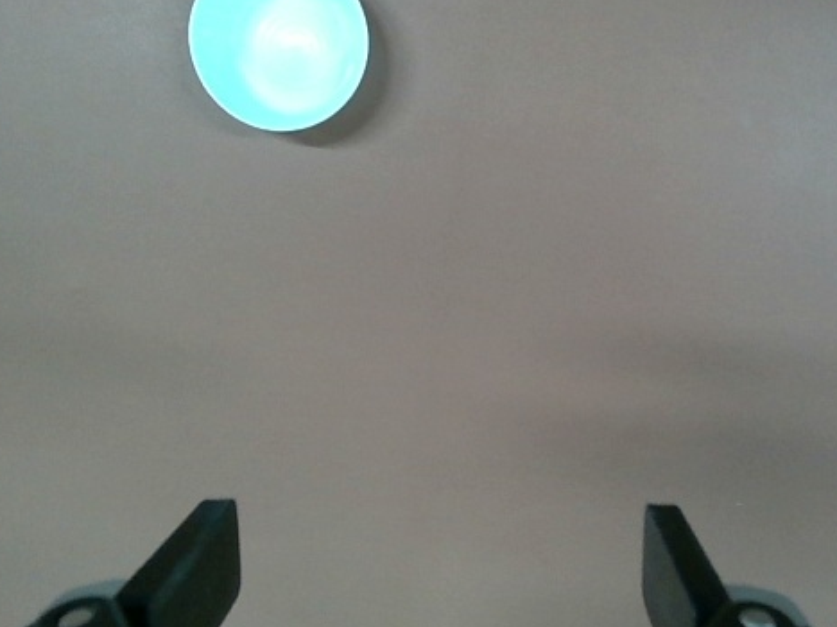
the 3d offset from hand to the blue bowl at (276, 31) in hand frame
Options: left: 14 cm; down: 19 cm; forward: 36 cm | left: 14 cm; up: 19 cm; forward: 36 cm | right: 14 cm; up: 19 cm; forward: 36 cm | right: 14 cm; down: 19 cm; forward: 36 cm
left: 14 cm; up: 19 cm; forward: 36 cm
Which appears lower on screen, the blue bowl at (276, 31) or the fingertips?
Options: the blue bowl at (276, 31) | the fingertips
the fingertips
